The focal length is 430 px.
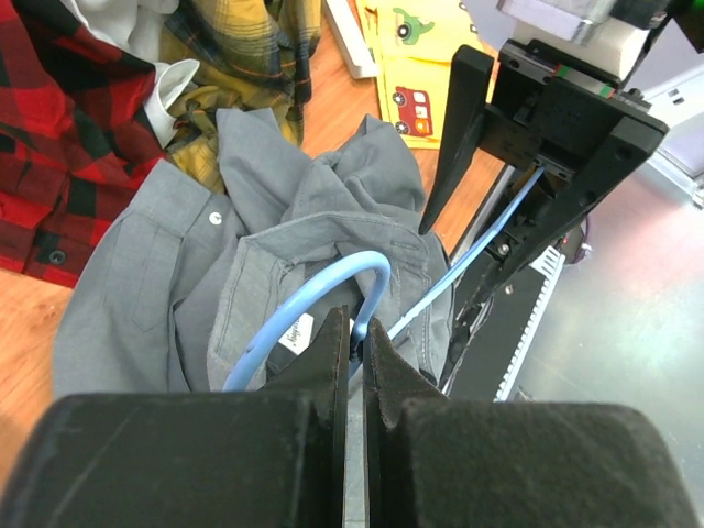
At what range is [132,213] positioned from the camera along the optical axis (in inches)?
15.05

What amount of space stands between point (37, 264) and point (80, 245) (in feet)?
0.121

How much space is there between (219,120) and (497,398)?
15.84 inches

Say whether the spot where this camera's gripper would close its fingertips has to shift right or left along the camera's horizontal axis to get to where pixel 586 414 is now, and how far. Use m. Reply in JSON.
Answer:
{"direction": "right", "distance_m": 0.018}

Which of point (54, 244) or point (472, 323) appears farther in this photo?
point (472, 323)

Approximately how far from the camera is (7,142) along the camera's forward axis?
0.385 metres

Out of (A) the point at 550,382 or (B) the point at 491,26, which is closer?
(A) the point at 550,382

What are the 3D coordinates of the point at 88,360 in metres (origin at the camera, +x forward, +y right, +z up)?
(0.313, -0.199, -0.068)

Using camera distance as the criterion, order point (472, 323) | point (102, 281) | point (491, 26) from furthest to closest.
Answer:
point (491, 26) > point (472, 323) > point (102, 281)

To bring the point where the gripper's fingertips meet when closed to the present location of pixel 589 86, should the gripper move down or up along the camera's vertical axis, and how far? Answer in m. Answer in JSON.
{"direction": "up", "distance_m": 0.107}

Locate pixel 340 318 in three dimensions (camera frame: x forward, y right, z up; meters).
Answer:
(0.133, -0.006, -0.016)

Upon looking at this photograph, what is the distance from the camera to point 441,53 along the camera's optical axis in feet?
2.042

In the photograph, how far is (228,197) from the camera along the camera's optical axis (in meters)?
0.434

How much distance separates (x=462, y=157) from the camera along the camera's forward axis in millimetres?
268

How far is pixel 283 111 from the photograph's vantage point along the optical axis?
450 millimetres

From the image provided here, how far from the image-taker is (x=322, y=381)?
0.085m

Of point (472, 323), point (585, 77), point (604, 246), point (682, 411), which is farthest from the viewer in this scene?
point (604, 246)

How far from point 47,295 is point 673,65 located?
857 millimetres

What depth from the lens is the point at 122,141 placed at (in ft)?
1.261

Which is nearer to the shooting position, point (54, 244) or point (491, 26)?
point (54, 244)

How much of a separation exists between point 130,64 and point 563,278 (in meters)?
0.531

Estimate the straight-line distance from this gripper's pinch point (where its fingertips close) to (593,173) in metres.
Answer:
0.158

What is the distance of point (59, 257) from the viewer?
0.379 metres

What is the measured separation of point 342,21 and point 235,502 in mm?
658

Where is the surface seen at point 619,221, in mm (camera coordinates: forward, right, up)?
(629, 386, 68)

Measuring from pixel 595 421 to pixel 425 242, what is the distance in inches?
11.06

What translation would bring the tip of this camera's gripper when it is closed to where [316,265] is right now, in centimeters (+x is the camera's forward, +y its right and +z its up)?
(17.5, -3.1, 2.0)
